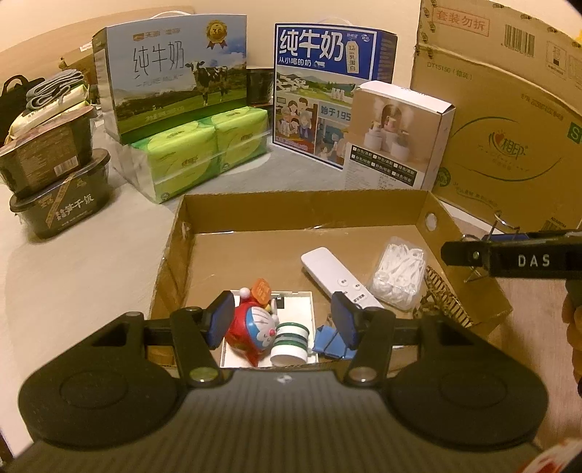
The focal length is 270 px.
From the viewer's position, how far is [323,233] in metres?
0.358

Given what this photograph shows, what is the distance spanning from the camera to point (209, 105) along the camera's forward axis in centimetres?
44.6

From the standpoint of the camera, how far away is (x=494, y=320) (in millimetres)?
187

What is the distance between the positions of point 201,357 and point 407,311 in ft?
0.835

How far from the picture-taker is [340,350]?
0.216 metres

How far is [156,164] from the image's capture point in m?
0.357

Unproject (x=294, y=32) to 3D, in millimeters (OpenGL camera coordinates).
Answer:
(19, 368, -408)

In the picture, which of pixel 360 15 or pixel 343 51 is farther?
pixel 360 15

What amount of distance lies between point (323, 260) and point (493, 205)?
34.7 cm

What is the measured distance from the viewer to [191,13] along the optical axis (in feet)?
4.015

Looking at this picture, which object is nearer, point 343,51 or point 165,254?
point 165,254

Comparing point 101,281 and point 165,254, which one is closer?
point 165,254

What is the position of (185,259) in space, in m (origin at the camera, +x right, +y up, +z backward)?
(-0.112, -0.033, -0.292)

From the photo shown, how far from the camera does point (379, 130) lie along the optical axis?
341 millimetres

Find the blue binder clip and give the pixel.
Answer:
[333, 340]

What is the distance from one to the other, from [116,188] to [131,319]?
451 mm

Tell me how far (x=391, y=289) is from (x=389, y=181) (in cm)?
17.6

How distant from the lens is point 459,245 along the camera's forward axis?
0.169 metres
